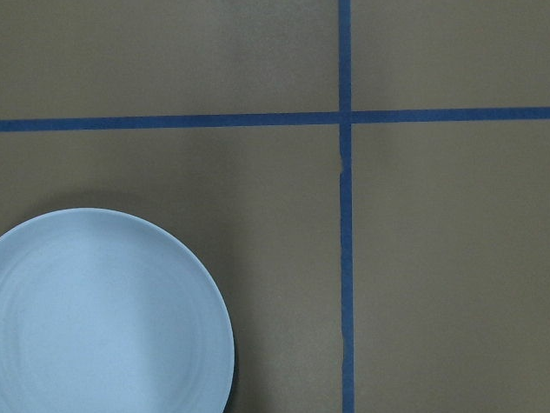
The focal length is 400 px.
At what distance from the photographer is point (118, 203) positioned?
1.114 feet

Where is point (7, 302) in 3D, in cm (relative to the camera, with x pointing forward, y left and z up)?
(32.8, 21.9, -7.8)

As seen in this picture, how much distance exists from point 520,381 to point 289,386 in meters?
0.194

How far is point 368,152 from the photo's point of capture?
0.333 meters

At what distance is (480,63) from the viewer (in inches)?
12.95

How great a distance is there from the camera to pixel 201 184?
0.337 meters

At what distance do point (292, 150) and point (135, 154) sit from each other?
132 millimetres

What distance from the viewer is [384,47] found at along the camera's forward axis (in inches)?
12.98

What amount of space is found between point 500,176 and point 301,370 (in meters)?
0.231

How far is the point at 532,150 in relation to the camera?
13.01 inches

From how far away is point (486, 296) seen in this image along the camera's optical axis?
335 mm

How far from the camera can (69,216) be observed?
12.38 inches

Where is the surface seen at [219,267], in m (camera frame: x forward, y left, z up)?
(0.339, 0.047, -0.051)

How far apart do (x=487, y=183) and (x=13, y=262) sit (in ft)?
1.286

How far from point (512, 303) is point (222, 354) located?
0.795 ft

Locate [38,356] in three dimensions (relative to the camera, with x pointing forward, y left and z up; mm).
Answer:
(333, 197, -125)

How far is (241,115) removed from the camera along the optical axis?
334 millimetres

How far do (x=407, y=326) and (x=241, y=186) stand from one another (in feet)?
0.594
